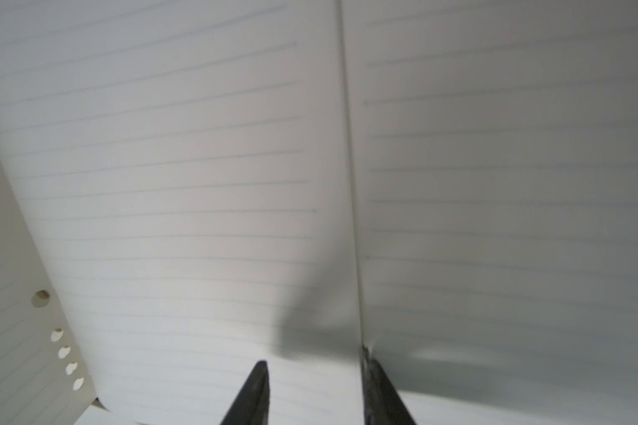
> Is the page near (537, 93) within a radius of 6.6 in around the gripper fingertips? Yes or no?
Yes
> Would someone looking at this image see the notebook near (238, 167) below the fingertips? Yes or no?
No
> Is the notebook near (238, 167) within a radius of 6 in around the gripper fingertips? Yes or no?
Yes
